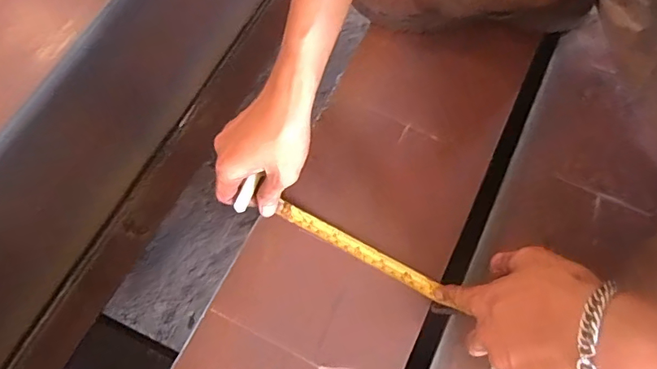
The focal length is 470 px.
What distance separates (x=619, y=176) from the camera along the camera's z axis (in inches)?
18.93

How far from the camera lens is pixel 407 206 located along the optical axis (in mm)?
471

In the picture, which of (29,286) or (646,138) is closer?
(646,138)

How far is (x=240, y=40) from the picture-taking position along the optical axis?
43.19 inches

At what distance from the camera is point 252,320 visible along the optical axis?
430 mm

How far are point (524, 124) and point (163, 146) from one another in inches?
30.00

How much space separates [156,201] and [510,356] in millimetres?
864

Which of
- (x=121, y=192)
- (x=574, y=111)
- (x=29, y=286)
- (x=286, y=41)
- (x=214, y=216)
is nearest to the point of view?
(x=286, y=41)

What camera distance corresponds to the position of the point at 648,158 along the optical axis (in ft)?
1.596

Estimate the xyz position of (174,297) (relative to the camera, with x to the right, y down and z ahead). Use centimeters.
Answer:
(-43.7, 32.2, 133.1)

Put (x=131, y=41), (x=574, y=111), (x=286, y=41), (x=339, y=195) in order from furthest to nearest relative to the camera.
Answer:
(x=131, y=41)
(x=574, y=111)
(x=339, y=195)
(x=286, y=41)

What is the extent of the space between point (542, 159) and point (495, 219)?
88 millimetres

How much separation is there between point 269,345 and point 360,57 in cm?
31.3

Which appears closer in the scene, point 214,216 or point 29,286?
point 29,286

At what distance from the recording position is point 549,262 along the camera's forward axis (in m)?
0.313

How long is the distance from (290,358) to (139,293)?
103.3cm

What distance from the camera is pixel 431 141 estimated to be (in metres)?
0.498

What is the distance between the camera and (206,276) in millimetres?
1358

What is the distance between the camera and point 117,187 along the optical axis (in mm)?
924

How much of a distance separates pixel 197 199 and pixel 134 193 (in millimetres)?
465

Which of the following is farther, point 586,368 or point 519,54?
point 519,54

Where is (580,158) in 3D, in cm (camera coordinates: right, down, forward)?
(26.6, -2.7, 49.5)

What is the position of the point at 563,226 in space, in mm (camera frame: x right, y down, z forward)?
(233, 42, 466)
